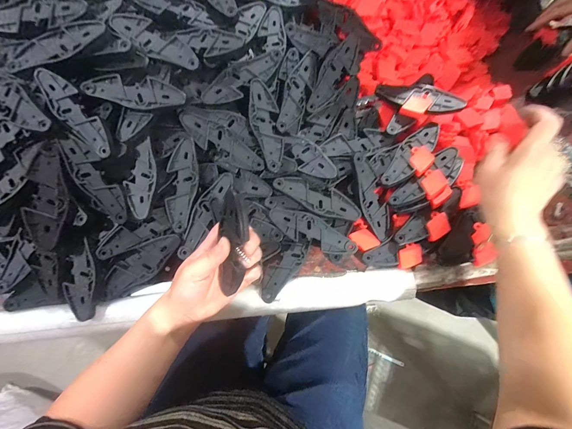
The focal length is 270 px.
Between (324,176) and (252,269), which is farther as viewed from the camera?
(324,176)

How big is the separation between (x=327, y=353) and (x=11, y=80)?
59.6cm

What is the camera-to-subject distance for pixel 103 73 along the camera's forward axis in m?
0.333

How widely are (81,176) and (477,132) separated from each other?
22.12 inches

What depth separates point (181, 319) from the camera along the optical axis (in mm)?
311

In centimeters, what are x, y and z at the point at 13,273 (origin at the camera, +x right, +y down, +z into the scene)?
(-34.4, 7.4, 33.9)

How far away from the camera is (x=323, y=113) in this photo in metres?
0.407

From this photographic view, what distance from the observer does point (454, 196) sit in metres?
0.390

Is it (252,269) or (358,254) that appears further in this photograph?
(358,254)

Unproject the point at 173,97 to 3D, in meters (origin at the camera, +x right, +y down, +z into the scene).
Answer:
(-0.144, -0.149, 0.343)

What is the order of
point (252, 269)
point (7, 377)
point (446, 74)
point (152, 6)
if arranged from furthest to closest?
1. point (7, 377)
2. point (446, 74)
3. point (152, 6)
4. point (252, 269)

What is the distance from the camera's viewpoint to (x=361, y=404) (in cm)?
46.5

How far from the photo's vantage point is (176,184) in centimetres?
36.1

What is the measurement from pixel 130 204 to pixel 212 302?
0.162 meters

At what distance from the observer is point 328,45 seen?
1.364 ft

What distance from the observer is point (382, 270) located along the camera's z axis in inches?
14.94

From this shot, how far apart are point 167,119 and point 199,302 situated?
0.796 ft

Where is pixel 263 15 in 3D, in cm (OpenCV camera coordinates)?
(-3.3, -28.6, 38.8)

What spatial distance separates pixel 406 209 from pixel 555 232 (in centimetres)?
23.7

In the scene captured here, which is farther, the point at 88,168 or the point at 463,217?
the point at 463,217

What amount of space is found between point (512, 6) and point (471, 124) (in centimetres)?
27.2

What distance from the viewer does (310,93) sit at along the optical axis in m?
0.399

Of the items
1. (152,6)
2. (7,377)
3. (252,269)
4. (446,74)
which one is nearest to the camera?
(252,269)
